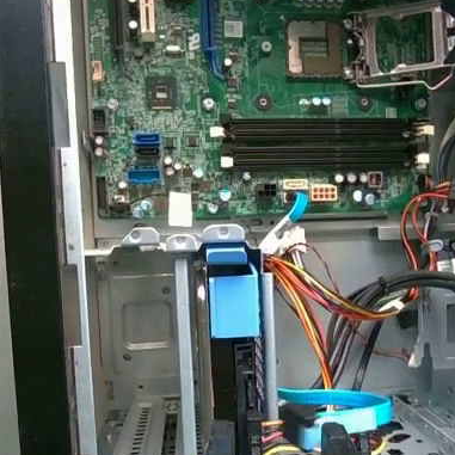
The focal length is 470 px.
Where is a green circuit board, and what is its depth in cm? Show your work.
Location: (259, 10)
Edge pixels: (92, 97), (426, 97)
Size in the image = 426 - 92 = 334 px
Real size ≈ 24.6 cm
Distance from the camera = focal length × real size / size in the image = 470 × 24.6 / 334 = 34.6 cm
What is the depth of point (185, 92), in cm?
33.7
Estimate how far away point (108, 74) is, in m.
0.329
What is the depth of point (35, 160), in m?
0.173
